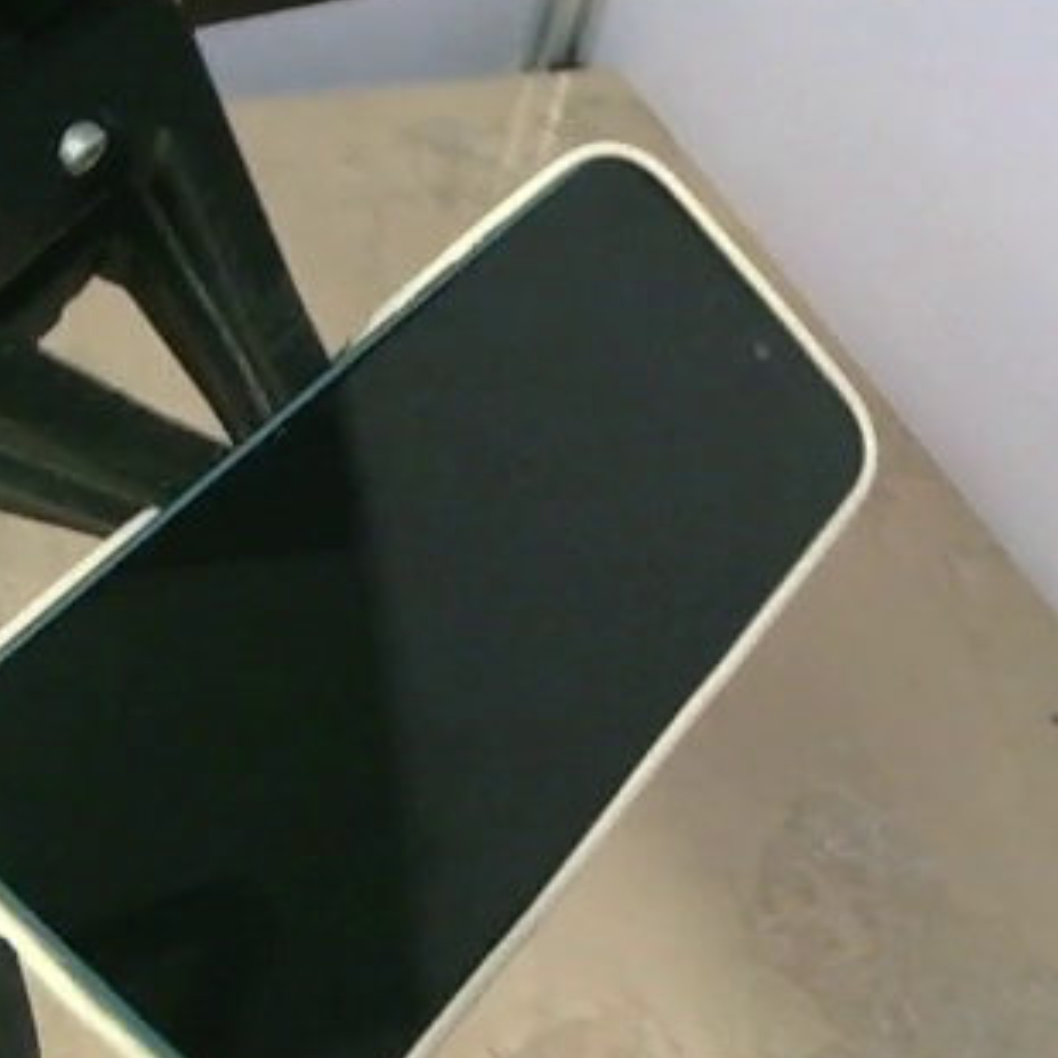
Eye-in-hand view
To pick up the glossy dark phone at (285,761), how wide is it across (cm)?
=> 6.9 centimetres.
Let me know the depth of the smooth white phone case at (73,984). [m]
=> 0.149 metres.
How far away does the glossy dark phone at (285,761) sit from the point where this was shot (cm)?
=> 16.5 centimetres.
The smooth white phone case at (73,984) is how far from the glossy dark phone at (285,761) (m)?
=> 0.034 metres.
